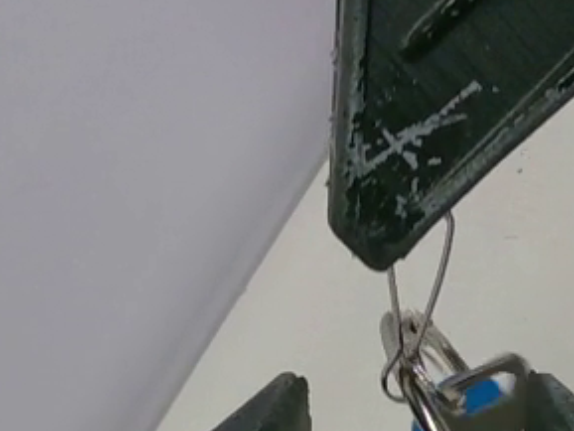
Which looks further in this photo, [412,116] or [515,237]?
[515,237]

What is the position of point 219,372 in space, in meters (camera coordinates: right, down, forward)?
(-0.064, 0.154, 0.773)

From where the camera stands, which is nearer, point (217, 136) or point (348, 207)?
point (348, 207)

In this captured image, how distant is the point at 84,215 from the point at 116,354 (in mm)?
138

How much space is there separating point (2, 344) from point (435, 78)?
0.66 metres

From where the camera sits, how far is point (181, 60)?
0.80 meters

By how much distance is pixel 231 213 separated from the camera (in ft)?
2.78

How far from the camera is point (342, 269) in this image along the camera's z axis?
0.75 meters

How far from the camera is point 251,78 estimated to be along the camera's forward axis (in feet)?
2.79

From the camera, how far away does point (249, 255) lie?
85.0 centimetres

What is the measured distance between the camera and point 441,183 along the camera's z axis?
0.437 feet

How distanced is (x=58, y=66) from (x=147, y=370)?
0.977 ft

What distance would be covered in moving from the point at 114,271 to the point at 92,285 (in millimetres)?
25

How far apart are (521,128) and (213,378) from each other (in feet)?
2.22

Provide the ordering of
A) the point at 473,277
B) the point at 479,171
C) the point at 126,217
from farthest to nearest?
the point at 126,217
the point at 473,277
the point at 479,171

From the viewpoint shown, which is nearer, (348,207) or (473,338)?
(348,207)

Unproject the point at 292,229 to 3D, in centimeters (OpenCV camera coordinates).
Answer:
(0.8, 1.5, 84.1)

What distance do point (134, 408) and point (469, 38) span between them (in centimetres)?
72.5

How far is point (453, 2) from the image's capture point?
129mm

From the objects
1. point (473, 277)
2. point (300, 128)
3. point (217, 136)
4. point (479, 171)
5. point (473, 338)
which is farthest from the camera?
point (300, 128)

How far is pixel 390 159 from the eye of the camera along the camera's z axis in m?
0.13

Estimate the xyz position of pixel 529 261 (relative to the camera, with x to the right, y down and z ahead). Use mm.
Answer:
(195, 36, 609)

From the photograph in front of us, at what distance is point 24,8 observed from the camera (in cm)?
71.3
